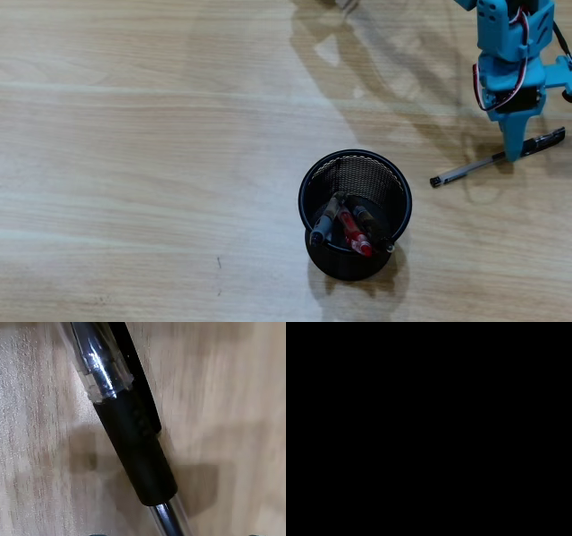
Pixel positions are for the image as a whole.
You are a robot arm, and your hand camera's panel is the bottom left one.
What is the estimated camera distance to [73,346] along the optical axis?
10.6cm

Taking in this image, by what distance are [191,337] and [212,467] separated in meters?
0.06

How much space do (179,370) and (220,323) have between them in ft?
0.07

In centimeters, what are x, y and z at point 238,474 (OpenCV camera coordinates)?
(4.3, 2.1, 14.9)

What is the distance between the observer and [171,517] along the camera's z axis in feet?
0.43

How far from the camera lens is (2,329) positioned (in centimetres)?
10.4

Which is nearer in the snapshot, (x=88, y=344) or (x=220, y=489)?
(x=88, y=344)

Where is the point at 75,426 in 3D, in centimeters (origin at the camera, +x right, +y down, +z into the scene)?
(-2.6, -0.1, 12.0)

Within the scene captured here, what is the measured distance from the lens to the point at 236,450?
14.4cm

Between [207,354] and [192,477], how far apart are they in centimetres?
5.1

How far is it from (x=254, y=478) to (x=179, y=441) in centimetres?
4.2

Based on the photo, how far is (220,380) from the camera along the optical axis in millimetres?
133

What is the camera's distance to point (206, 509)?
150 millimetres

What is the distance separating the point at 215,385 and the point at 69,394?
5.7cm

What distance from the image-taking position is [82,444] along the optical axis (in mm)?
122

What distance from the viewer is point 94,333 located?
10.5cm

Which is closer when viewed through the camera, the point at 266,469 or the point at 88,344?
the point at 88,344

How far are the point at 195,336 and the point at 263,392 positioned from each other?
3.7 centimetres

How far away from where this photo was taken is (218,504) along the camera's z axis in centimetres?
15.1

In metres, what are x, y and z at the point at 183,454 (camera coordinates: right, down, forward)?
(0.017, 0.011, 0.139)
